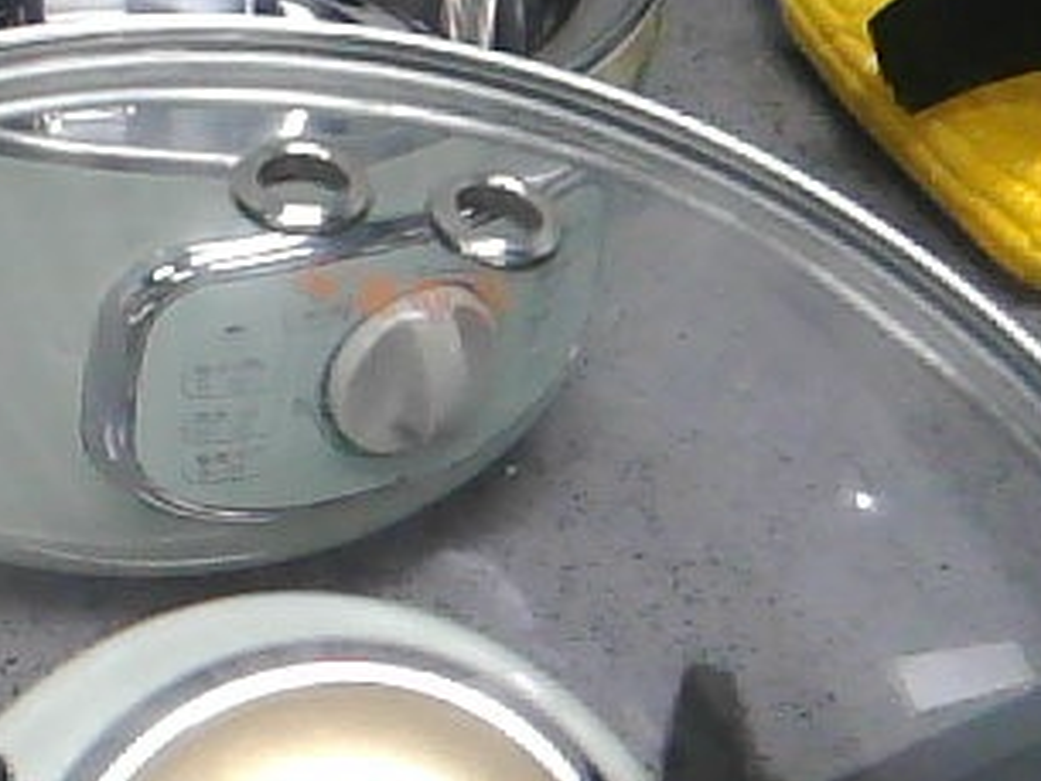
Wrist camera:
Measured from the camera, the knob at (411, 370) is three hundred thirty-five millimetres away.
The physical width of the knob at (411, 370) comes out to thirty-eight millimetres.
